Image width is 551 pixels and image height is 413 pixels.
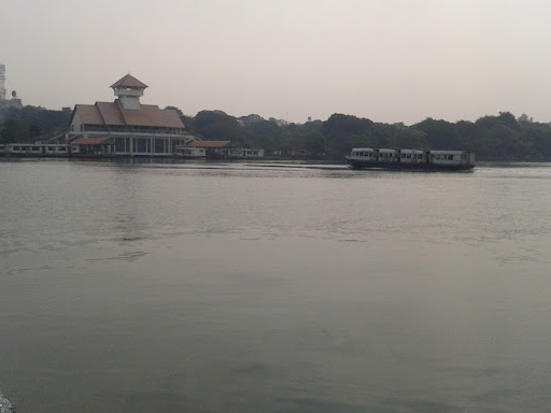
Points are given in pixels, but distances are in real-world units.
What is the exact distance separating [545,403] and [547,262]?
693 centimetres

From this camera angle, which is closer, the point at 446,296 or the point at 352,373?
the point at 352,373

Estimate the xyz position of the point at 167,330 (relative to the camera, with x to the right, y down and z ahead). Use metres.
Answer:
(-1.10, 1.26, 6.72)

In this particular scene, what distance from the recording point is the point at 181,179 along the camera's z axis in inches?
1447

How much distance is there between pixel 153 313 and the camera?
741cm

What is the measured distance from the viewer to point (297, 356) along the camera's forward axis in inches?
237

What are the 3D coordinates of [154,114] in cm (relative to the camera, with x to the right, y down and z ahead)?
(-1385, -1053, 7568)

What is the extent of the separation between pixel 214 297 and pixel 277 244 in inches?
189

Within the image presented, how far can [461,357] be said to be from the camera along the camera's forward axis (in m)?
6.10

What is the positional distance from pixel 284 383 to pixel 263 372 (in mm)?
303

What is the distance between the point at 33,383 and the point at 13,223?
1083 cm

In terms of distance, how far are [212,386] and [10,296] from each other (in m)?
3.90

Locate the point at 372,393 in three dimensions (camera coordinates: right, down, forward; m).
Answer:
(0.77, 1.47, 5.19)

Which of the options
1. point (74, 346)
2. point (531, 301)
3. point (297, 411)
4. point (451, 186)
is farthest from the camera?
point (451, 186)

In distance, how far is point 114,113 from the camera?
241 ft

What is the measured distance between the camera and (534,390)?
17.4ft

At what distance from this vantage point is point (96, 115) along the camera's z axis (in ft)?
239

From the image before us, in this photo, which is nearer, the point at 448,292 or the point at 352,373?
the point at 352,373

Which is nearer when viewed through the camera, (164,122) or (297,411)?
(297,411)

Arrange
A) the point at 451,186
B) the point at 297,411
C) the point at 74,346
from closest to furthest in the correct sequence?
the point at 297,411
the point at 74,346
the point at 451,186

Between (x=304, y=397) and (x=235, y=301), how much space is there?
3.09 metres

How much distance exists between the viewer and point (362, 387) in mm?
5276

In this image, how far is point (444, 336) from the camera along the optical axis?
22.3ft
